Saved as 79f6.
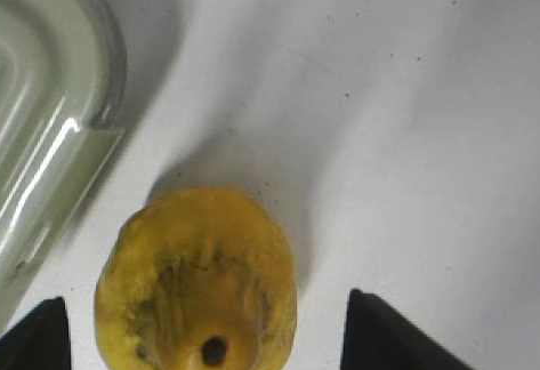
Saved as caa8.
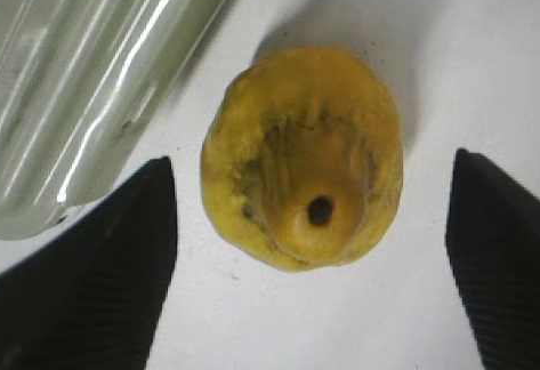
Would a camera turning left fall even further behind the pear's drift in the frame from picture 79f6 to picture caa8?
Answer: Yes
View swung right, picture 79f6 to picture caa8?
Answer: No
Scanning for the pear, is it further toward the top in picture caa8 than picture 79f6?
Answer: Yes
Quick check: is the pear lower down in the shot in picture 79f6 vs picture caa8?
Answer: Yes
